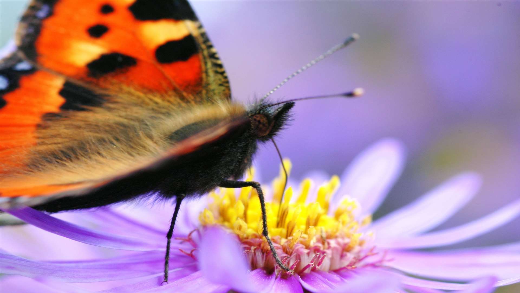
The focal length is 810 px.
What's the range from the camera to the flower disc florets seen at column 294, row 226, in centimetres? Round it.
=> 6 centimetres
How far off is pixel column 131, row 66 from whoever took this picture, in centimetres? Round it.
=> 7 centimetres
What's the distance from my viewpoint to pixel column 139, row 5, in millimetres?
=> 67 millimetres
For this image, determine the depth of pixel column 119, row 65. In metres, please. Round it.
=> 0.07 metres
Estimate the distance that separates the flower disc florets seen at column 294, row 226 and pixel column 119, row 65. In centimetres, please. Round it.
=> 2 centimetres
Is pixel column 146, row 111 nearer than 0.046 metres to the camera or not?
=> no
